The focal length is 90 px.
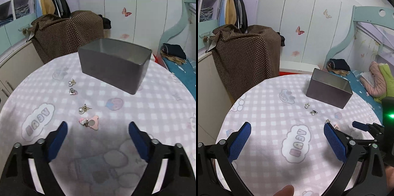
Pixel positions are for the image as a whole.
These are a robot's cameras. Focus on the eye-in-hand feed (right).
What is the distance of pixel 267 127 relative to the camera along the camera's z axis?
0.659 feet

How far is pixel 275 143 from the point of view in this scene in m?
0.177

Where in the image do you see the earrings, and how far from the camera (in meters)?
[313, 112], 0.261 meters

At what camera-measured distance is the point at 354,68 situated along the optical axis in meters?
1.452

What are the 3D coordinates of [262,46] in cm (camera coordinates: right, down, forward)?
(-20.7, -33.8, 50.5)

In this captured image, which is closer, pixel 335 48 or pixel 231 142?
pixel 231 142

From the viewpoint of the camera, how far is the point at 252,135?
177 mm

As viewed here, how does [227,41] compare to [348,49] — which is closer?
[227,41]

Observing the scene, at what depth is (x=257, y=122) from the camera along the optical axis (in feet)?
0.668

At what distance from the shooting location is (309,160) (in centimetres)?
16.1

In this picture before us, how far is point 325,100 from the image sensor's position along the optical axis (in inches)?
11.63

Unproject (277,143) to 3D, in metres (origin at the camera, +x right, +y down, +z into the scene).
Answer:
(-0.038, 0.098, 0.177)

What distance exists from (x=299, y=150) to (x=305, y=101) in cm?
15.4

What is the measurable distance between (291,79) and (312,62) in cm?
117.5

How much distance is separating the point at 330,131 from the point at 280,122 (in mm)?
146

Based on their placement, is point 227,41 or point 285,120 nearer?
point 285,120

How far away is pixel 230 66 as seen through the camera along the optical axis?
0.574m

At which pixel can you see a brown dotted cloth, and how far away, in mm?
[246, 60], 553 mm

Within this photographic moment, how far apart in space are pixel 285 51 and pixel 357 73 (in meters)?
1.300
